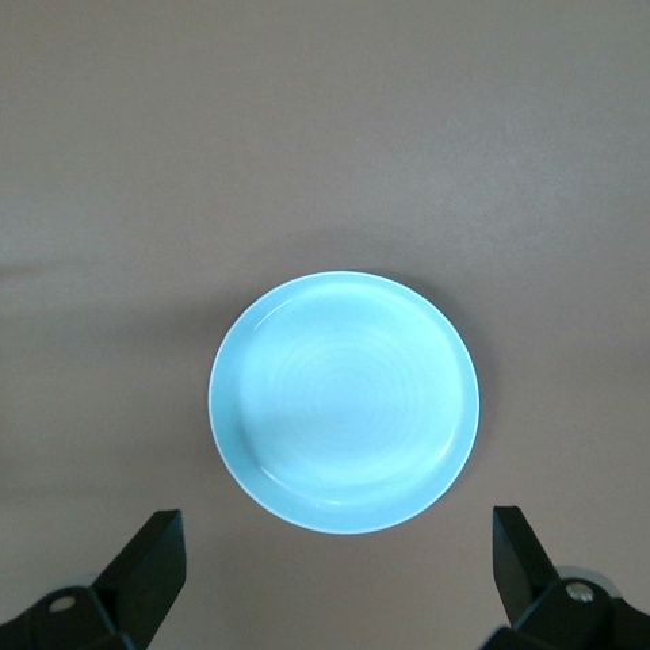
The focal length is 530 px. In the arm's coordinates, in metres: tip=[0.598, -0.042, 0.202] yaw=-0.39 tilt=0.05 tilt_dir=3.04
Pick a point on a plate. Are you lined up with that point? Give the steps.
Plate: at (344, 396)
Going straight down, the gripper lands at: (369, 371)
Error right in the picture ≈ -0.017 m
Error up in the picture ≈ -0.018 m
Picture right, in the arm's axes = (cos(yaw), sin(yaw)) = (cos(-0.39), sin(-0.39)) = (0.925, -0.380)
Picture up, in the arm's axes = (-sin(yaw), cos(yaw)) = (0.380, 0.925)
Move = error right × picture right + error up × picture up = -0.017 × (0.925, -0.380) + (-0.018) × (0.380, 0.925) = (-0.023, -0.010) m
Goal = tip + move = (0.598, -0.042) + (-0.023, -0.010) = (0.575, -0.052) m
Distance to move = √((-0.023)² + (-0.010)²) = 0.025 m
Lined up (within 0.02 m)? 0.025 ≥ 0.02, so no
